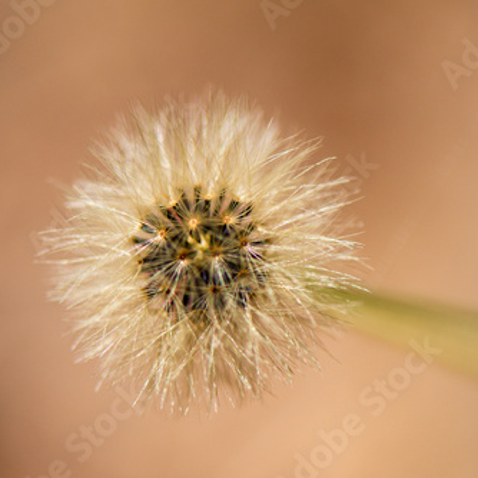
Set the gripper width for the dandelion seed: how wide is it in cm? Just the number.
2.1
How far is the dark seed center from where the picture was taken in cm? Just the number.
3.9
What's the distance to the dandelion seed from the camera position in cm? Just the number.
3.9
